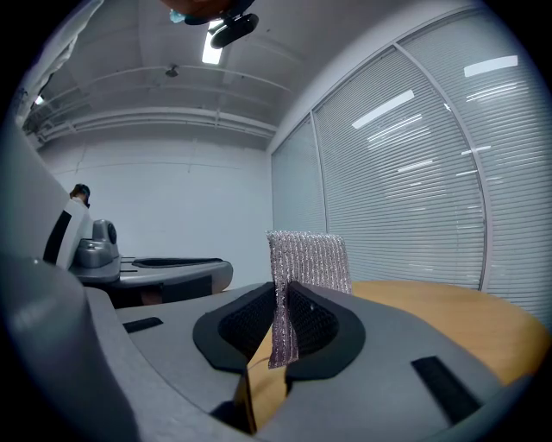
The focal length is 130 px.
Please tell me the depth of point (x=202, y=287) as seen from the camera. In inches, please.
Looks like 3.5 in.
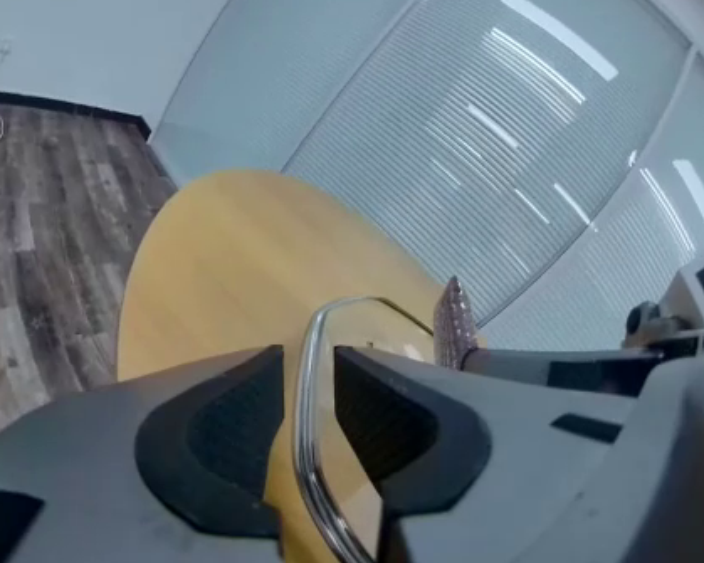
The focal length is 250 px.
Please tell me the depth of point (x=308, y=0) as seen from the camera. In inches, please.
Looks like 29.9 in.
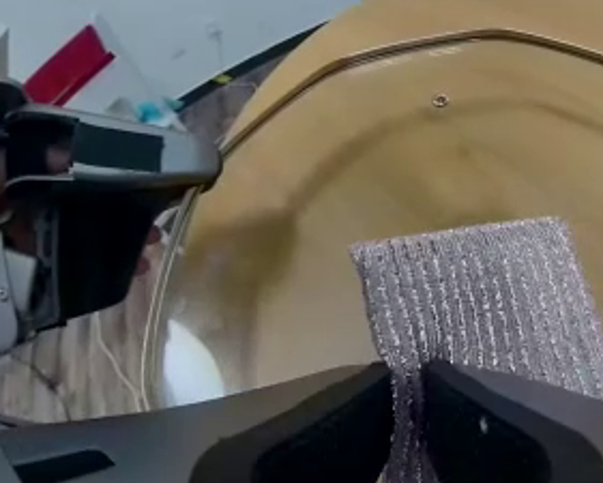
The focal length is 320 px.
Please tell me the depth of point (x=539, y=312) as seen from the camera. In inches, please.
Looks like 3.7 in.
